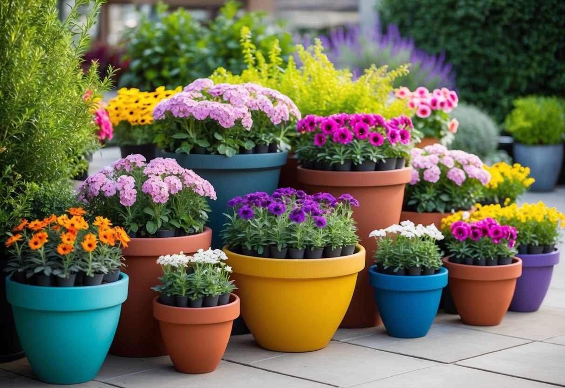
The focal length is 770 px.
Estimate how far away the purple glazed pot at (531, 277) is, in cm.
421.1
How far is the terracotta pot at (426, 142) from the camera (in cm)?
541.8
